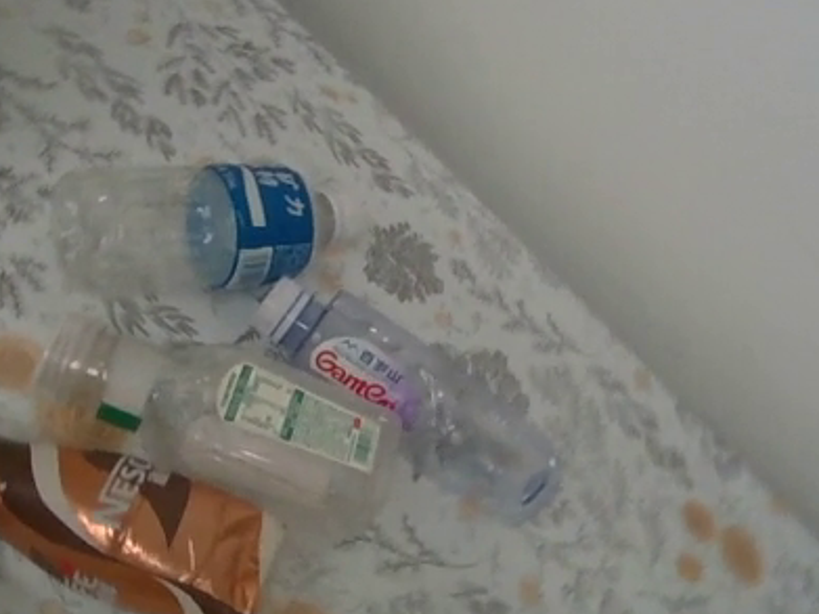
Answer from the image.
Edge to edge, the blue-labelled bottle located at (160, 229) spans 0.06 metres.
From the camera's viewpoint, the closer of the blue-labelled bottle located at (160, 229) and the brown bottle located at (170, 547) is the brown bottle.
